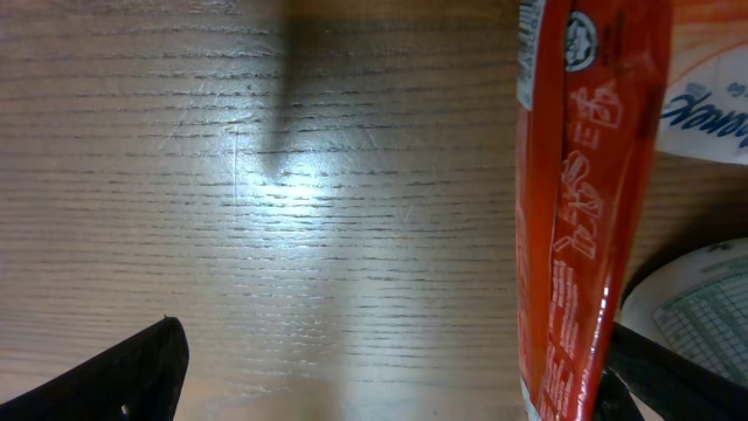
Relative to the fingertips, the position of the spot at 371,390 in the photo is lower.
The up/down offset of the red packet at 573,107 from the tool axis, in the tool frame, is 6.1 centimeters up.
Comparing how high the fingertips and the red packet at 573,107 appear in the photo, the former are lower.
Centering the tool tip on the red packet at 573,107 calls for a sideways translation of 3.3 centimeters right.
